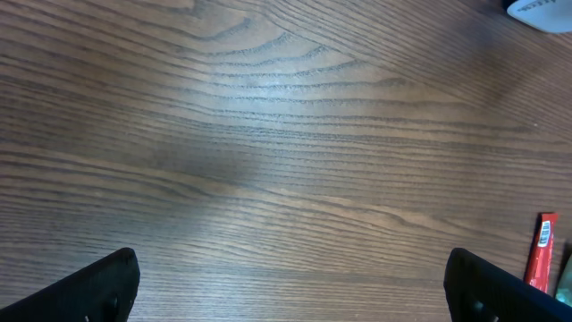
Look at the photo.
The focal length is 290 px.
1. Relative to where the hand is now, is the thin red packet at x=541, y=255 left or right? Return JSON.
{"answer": "right"}
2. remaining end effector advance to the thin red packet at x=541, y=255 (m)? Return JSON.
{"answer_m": 0.212}
